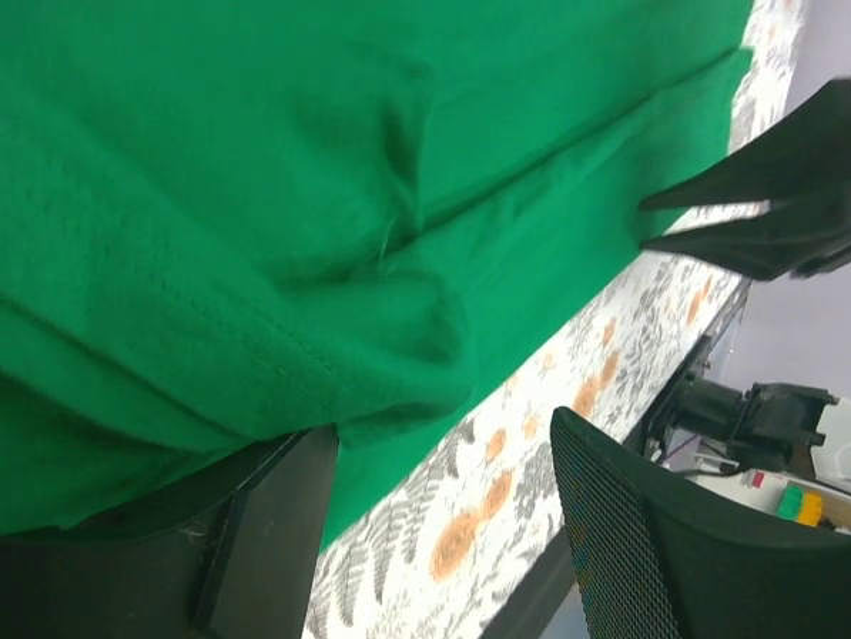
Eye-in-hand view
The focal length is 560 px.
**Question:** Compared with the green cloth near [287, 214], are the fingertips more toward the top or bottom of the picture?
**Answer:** bottom

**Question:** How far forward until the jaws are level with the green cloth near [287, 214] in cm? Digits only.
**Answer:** 3.4

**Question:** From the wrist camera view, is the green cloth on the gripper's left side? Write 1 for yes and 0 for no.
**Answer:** 1

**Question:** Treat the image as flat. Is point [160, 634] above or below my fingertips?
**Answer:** below

